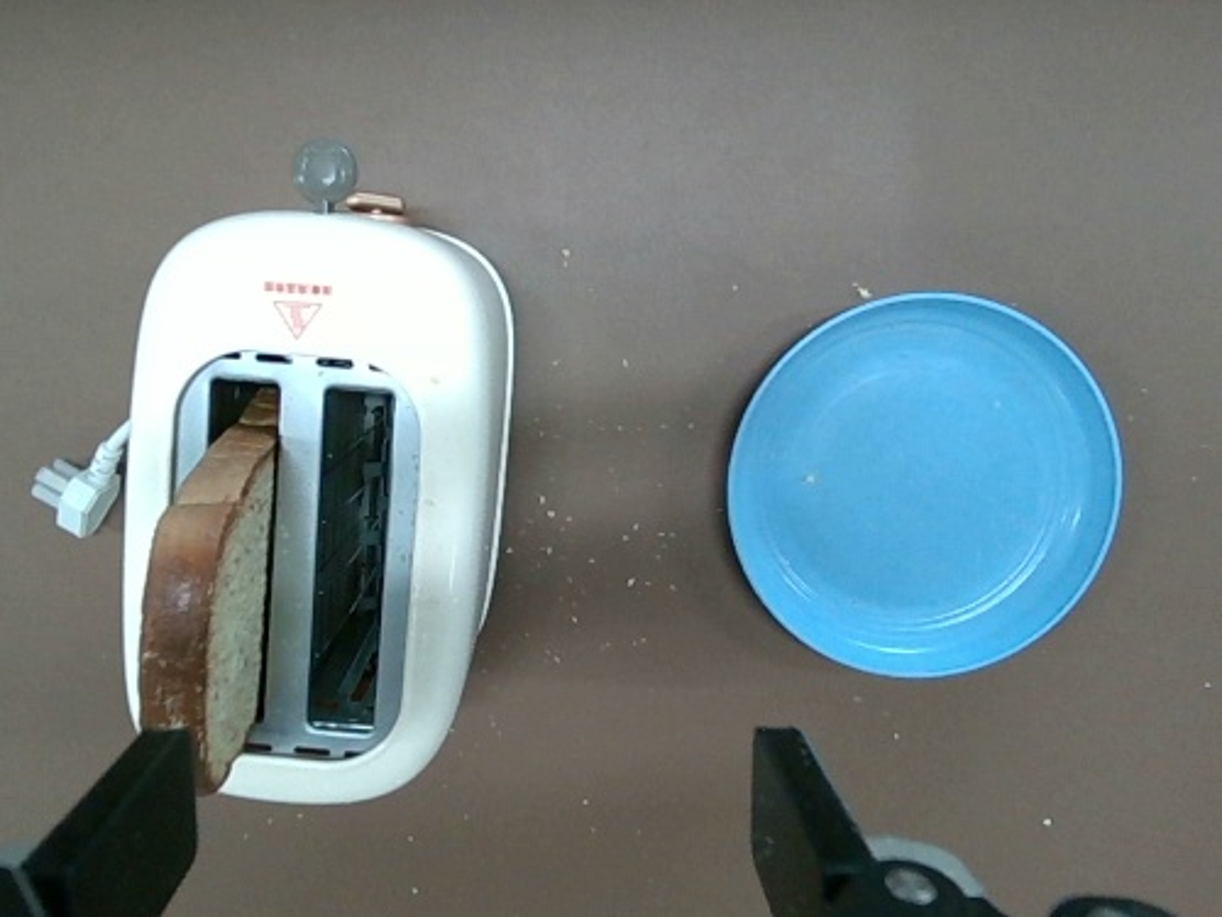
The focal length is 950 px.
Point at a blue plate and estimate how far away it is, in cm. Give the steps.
Pixel: (927, 458)
Edge pixels: (729, 485), (1120, 485)
Size in pixels = 1120 - 729 = 391 px
Physical size ≈ 19.7 cm
Depth = focal length * physical size / size in pixels = 950 * 19.7 / 391 = 47.9 cm
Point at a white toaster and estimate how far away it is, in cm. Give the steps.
Pixel: (367, 316)
Edge pixels: (288, 801), (341, 148)
Size in pixels = sqrt((341 - 288)^2 + (801 - 148)^2) = 655 px
Physical size ≈ 24.1 cm
Depth = focal length * physical size / size in pixels = 950 * 24.1 / 655 = 35.0 cm
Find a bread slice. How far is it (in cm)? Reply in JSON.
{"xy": [204, 597], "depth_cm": 27.0}
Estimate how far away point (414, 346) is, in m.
0.33
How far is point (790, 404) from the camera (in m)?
0.48
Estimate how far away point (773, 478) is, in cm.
49.0
